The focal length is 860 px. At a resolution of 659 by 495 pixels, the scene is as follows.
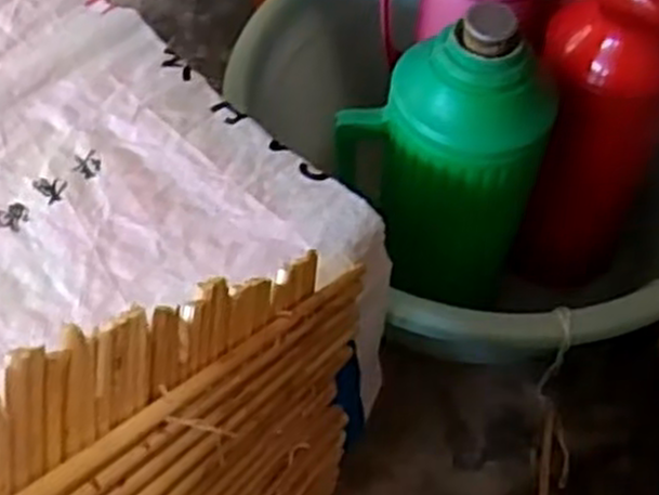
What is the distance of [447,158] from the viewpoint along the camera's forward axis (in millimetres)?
618

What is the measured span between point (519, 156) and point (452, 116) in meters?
0.06

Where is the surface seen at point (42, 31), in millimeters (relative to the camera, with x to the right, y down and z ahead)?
(-208, -157, 632)

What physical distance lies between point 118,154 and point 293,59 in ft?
0.99

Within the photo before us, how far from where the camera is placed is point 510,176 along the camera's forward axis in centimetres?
63.4

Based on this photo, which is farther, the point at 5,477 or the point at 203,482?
the point at 203,482

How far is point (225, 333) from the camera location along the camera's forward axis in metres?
0.40

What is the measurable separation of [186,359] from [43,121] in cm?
29.1

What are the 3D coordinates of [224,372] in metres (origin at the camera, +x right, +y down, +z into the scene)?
(-0.047, 0.056, 0.388)

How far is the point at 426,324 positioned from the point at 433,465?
7.16 inches

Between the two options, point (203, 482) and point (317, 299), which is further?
point (317, 299)

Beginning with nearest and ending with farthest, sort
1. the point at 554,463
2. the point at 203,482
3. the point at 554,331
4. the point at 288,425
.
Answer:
the point at 203,482 < the point at 288,425 < the point at 554,331 < the point at 554,463

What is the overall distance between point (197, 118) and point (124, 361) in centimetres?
29.8

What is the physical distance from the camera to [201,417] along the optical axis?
0.36m

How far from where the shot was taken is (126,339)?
32.4 centimetres

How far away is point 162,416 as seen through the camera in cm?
34.1

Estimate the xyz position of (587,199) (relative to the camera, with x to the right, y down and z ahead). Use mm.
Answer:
(233, -43, 766)

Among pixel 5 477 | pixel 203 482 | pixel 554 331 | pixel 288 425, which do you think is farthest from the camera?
pixel 554 331

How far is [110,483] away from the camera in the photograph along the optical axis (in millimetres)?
311

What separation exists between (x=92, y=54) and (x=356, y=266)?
25.3 cm

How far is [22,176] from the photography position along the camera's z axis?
569mm

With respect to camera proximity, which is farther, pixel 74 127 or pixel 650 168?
pixel 650 168

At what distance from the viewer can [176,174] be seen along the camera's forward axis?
567 millimetres
